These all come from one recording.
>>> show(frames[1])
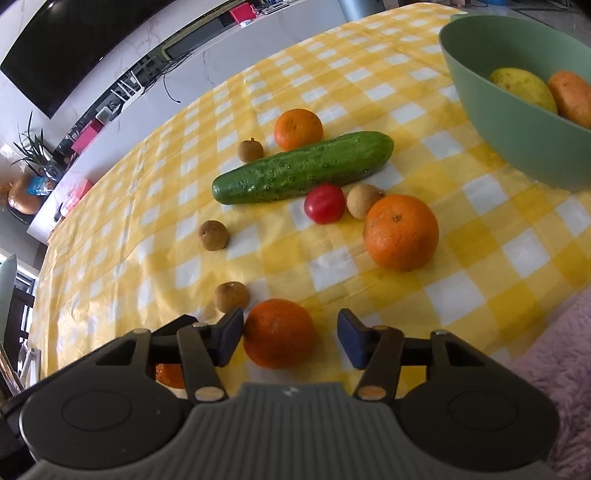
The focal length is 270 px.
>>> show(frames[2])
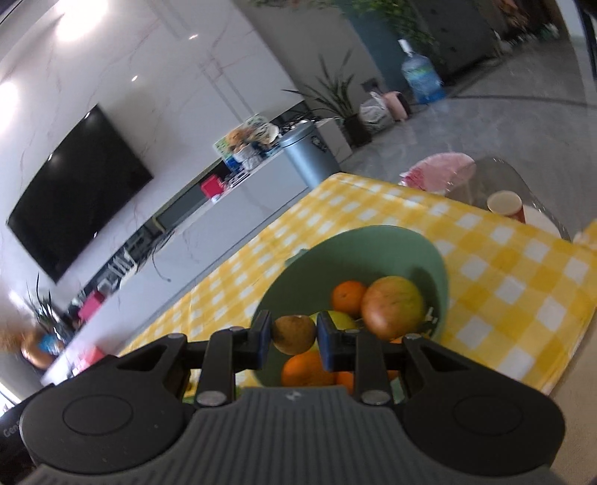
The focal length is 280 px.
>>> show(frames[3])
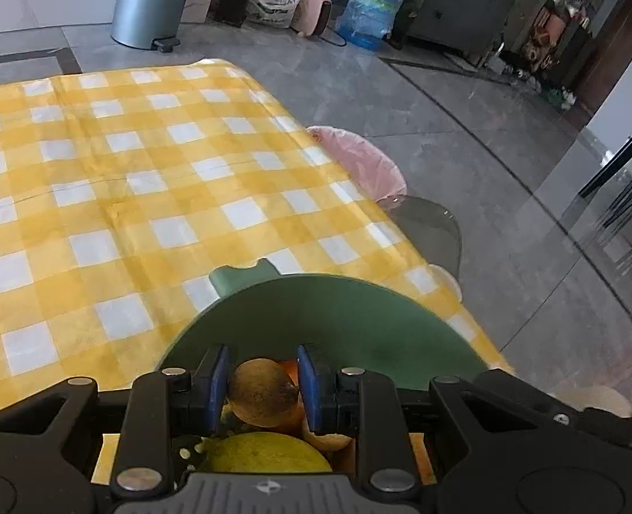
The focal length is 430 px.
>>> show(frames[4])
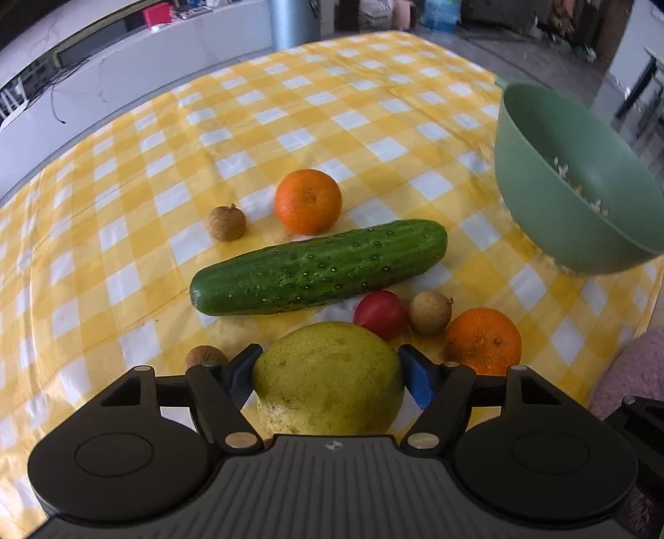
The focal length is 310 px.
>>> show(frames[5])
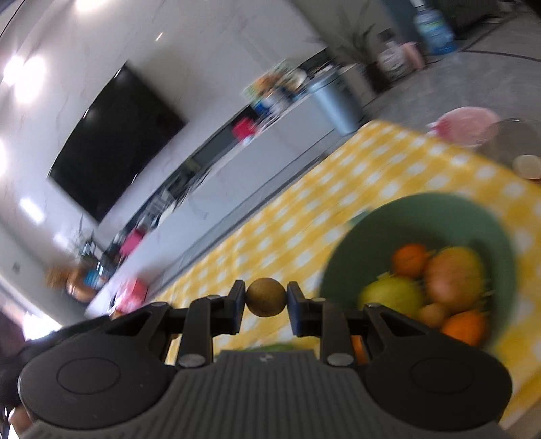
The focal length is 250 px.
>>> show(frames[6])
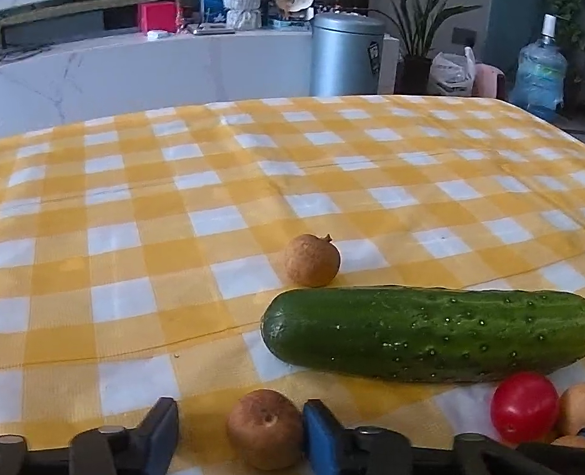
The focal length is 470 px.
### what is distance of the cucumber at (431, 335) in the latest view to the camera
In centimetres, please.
16.4 cm

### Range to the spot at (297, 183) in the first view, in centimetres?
20.6 cm

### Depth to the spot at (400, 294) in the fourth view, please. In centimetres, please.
19.1 cm

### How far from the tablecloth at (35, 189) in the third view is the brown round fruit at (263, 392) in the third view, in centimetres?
25.2 cm

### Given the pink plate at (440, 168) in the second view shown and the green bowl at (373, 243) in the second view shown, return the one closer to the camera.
the green bowl

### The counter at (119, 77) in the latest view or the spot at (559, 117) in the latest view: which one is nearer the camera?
the counter at (119, 77) in the latest view

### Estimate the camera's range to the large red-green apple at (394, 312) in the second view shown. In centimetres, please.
23.0 cm

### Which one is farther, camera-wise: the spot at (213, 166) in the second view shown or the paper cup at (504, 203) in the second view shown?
the spot at (213, 166) in the second view shown

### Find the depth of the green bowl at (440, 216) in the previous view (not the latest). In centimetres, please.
23.0 cm

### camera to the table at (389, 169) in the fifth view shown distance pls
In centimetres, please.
41.4 cm

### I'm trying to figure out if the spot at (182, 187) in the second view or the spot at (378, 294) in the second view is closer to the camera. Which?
the spot at (378, 294) in the second view

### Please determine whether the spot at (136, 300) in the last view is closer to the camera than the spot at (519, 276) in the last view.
yep

